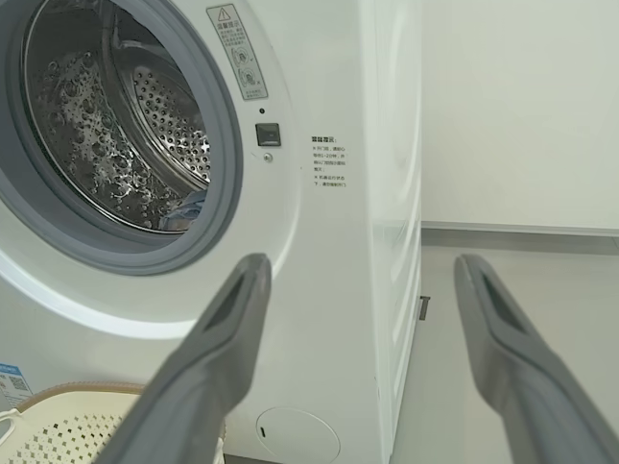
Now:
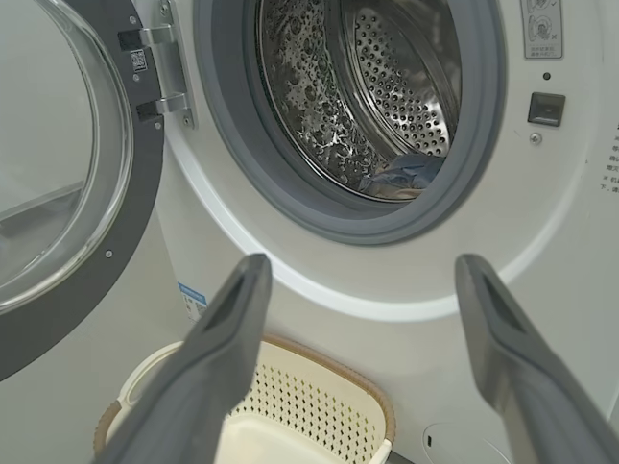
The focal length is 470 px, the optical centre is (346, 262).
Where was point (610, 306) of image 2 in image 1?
[351, 272]
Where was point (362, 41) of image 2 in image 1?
[143, 96]
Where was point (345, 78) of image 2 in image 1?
[133, 130]
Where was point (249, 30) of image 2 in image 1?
[17, 98]
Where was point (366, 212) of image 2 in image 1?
[161, 245]
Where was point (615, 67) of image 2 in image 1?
[299, 100]
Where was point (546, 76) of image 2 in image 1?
[261, 111]
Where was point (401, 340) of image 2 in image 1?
hidden
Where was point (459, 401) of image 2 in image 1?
[275, 386]
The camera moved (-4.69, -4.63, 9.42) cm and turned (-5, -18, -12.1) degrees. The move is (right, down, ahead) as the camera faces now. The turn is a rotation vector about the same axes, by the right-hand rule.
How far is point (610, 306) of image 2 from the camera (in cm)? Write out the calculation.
Same point in image 1: (351, 272)
Lens distortion: small
With the camera's turn undone = (351, 272) rotated by (5, 18, 12.1) degrees = (505, 247)
Shift in x = 505 - 610 = -105 px
Pixels from centre = 505 - 346 = 159 px
Depth = (focal length · move right - pixels from centre · move ahead) / shift = (470 · (-4.69) - 159 · 9.42) / (-105) = (-2204.3 - 1497.78) / (-105) = -3702.08 / (-105) = 35.3 cm
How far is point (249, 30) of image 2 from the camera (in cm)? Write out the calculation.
Same point in image 1: (17, 98)
Lens distortion: too large to triangulate
Depth by eye ≈ 52.9 cm
